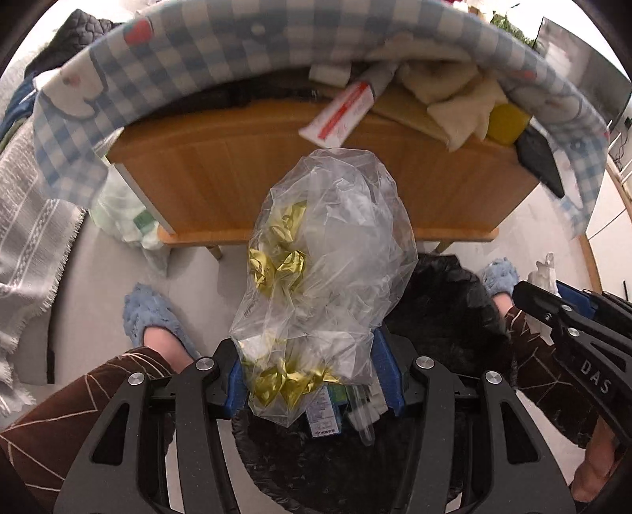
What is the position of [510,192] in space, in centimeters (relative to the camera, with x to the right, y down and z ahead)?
(28.1, -9.6, 25.2)

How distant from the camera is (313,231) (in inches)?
3.68

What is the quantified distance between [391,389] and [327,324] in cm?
3.5

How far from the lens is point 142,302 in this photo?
0.397 metres

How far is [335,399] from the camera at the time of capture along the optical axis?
1.097 feet

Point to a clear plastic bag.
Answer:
(328, 253)

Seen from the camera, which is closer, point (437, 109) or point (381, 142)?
point (437, 109)

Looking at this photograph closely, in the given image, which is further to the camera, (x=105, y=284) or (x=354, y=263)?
(x=105, y=284)

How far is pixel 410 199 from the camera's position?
28.2 centimetres

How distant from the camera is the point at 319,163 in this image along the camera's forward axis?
108 mm

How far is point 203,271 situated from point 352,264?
0.472 meters

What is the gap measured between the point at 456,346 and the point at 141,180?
43.1cm

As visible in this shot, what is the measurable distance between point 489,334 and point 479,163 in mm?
186

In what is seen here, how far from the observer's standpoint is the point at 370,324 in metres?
0.096

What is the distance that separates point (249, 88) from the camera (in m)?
0.177

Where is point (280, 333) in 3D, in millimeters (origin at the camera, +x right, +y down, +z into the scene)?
(-13, 28, 89)

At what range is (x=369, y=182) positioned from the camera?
0.103 meters

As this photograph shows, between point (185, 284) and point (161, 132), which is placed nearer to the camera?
point (161, 132)
